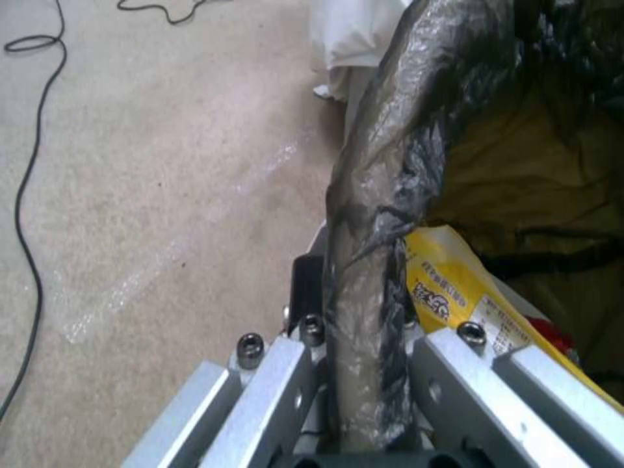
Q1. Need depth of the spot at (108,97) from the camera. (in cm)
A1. 80.4 cm.

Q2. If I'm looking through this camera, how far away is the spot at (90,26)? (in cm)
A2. Roughly 100.5 cm.

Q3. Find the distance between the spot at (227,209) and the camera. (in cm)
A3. It's roughly 62.8 cm from the lens.

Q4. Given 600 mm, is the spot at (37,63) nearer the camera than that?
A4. no

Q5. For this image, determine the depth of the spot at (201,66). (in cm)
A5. 92.8 cm from the camera.

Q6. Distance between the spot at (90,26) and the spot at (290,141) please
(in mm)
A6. About 773 mm.

